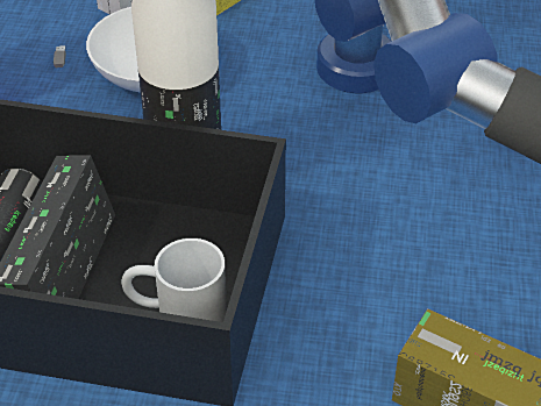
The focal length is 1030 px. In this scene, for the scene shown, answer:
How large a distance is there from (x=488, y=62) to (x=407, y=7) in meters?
0.10

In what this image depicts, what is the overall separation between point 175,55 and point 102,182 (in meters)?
0.20

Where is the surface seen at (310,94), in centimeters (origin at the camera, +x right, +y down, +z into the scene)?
(5.1, -14.0, 133.4)

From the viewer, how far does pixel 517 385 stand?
92.7 centimetres

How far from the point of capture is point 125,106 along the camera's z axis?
1.32m

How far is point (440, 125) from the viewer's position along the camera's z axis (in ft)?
4.24

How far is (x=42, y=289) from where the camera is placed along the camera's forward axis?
1.01m

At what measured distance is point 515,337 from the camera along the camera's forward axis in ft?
3.47

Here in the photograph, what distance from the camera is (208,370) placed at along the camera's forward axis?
3.161 ft

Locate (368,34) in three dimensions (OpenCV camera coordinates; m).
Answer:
(0.123, -0.213, 1.294)

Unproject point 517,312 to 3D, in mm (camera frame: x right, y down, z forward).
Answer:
(260, 115, 1081)

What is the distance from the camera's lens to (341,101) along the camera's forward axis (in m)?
1.32

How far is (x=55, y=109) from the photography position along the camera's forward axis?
112.6cm

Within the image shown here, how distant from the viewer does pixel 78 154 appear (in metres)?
1.16
